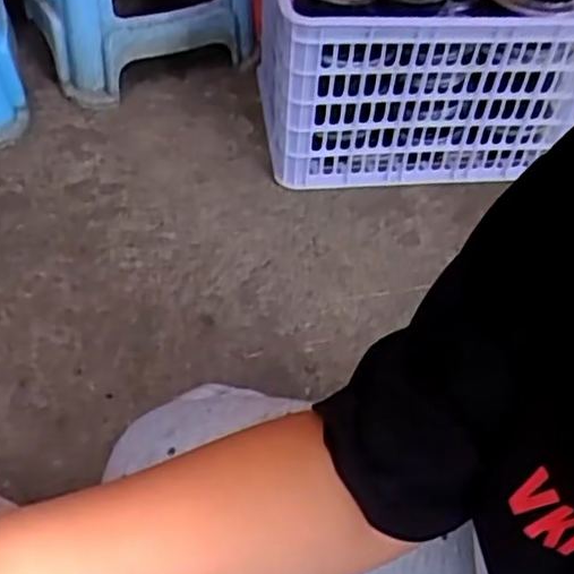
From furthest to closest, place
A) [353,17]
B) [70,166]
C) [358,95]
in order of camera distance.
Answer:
[70,166]
[358,95]
[353,17]

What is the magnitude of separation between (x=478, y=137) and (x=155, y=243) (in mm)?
509

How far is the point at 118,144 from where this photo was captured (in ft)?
3.925

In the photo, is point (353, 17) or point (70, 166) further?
point (70, 166)

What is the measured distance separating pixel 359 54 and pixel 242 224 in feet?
0.959

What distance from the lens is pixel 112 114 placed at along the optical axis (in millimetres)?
1251

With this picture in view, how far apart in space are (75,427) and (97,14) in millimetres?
668

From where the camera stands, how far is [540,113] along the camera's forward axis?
3.669 feet

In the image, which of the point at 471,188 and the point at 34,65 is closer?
the point at 471,188

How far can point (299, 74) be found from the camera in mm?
991

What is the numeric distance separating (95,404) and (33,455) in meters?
0.088

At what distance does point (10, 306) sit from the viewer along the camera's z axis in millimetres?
983

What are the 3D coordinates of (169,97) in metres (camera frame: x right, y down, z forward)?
(-0.199, -0.321, 1.284)

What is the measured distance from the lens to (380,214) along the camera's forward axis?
1.124m

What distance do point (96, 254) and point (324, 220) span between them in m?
0.326

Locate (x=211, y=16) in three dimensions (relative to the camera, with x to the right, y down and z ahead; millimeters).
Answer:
(-124, -445, 1241)

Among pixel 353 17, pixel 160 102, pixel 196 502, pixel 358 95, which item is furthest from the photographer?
pixel 160 102

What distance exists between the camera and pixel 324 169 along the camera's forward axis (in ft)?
3.756

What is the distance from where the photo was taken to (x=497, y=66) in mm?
1036

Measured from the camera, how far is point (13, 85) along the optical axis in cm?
121.4

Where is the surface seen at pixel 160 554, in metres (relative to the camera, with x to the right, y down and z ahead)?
(-0.050, 0.105, 0.299)

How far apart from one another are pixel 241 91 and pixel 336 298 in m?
0.479

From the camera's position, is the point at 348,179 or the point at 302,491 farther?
the point at 348,179
